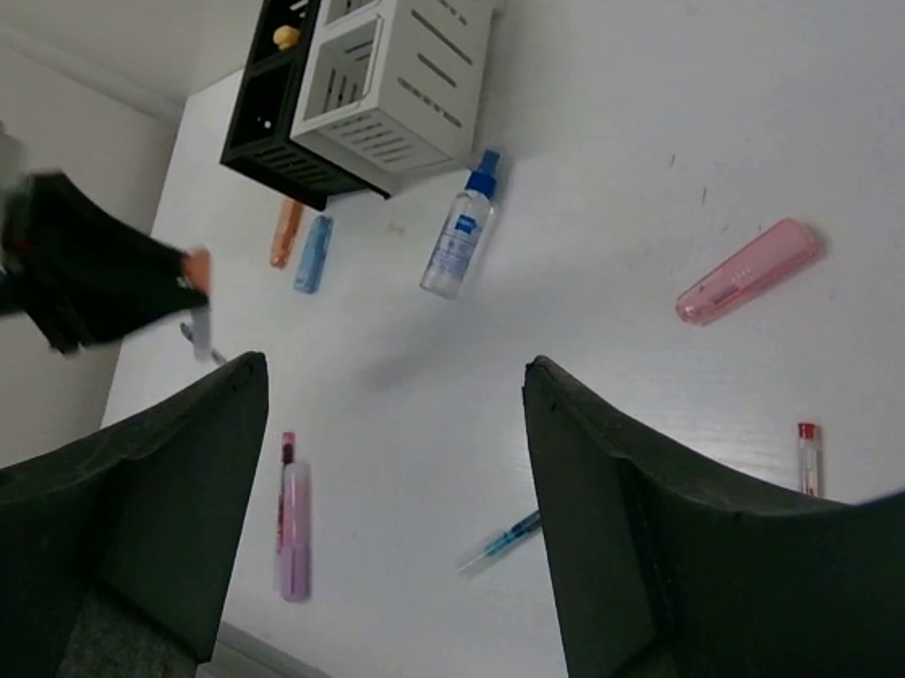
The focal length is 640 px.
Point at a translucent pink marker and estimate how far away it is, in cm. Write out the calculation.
Pixel: (787, 245)
Edge pixels: (733, 256), (758, 294)
Size in the image = √((758 − 733)² + (294 − 256)²) = 45 px
Physical size ≈ 2.6 cm
Depth = focal length × physical size / size in the image = 640 × 2.6 / 45 = 37.0 cm
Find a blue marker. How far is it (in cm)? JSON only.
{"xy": [499, 544], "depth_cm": 43.4}
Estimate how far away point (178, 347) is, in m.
0.82
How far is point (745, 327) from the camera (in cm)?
37.5
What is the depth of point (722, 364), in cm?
37.7
